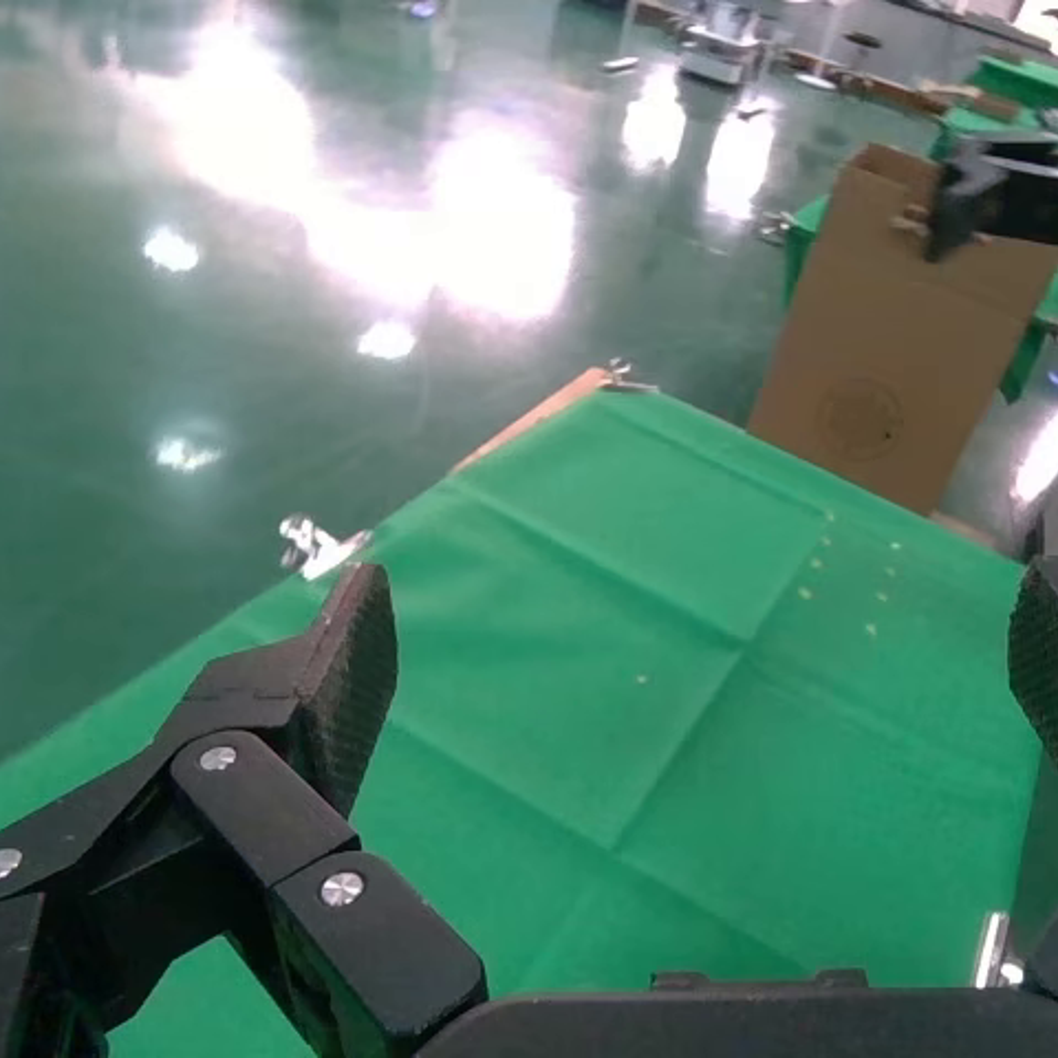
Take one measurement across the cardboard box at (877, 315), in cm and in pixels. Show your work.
Real size ≈ 42.4 cm
Opposite edges: (801, 278), (1001, 376)
Apparent size = √((1001 − 801)² + (376 − 278)²) = 223 px
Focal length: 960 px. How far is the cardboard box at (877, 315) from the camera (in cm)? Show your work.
Depth = focal length × real size / apparent size = 960 × 42.4 / 223 = 182.5 cm
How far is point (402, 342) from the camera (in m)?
2.858
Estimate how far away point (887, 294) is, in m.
1.817
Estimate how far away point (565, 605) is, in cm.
85.7
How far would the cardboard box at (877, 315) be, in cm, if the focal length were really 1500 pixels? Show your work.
Depth = focal length × real size / apparent size = 1500 × 42.4 / 223 = 285.2 cm
